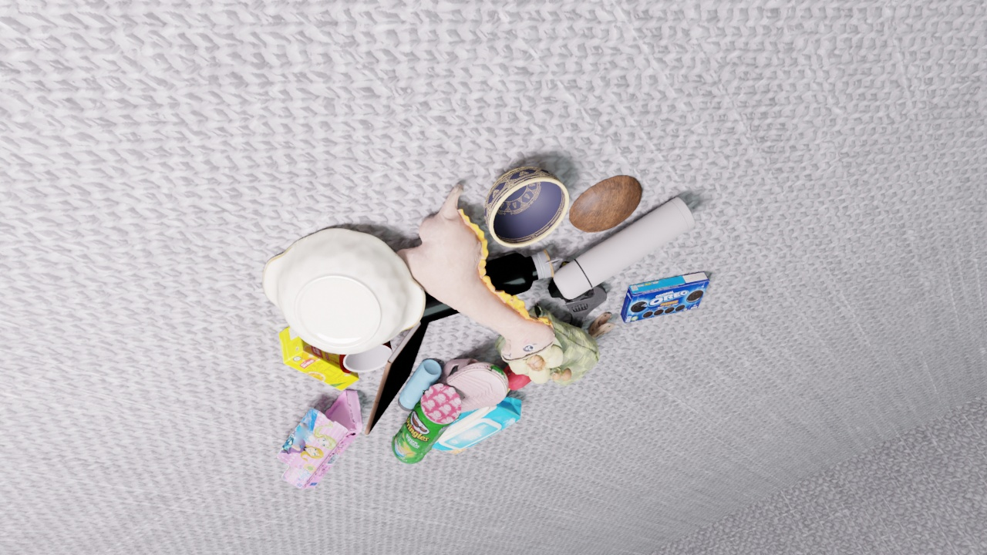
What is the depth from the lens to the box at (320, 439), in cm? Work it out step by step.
Edges: (357, 393), (285, 481)
Physical size across the line of sight ≈ 20.3 cm
Size in the image = √((357 − 285)² + (481 − 393)²) = 114 px
Focal length ≈ 710 px
Depth = focal length × physical size / size in the image = 710 × 20.3 / 114 = 126.4 cm
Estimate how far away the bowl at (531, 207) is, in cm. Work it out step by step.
Edges: (484, 206), (568, 206)
Physical size across the line of sight ≈ 11.0 cm
Size in the image = 568 − 484 = 84 px
Depth = focal length × physical size / size in the image = 710 × 11.0 / 84 = 93.0 cm
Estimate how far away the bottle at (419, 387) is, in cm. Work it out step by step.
Edges: (438, 361), (399, 405)
Physical size across the line of sight ≈ 10.5 cm
Size in the image = √((438 − 399)² + (405 − 361)²) = 59 px
Depth = focal length × physical size / size in the image = 710 × 10.5 / 59 = 126.4 cm
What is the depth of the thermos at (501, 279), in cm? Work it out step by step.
Edges: (424, 311), (553, 317)
Physical size across the line of sight ≈ 19.2 cm
Size in the image = √((553 − 424)² + (317 − 311)²) = 129 px
Depth = focal length × physical size / size in the image = 710 × 19.2 / 129 = 105.7 cm
